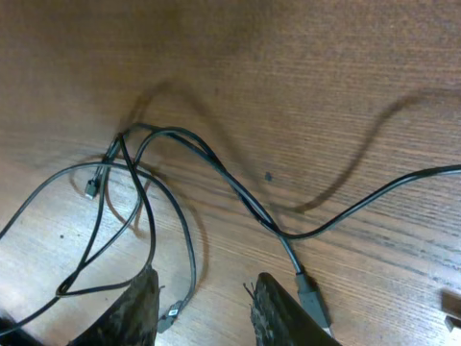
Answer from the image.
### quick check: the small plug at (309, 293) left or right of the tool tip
right

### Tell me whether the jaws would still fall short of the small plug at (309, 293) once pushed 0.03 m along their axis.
yes

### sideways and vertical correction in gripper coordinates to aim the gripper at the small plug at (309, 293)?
0.064 m right / 0.083 m down

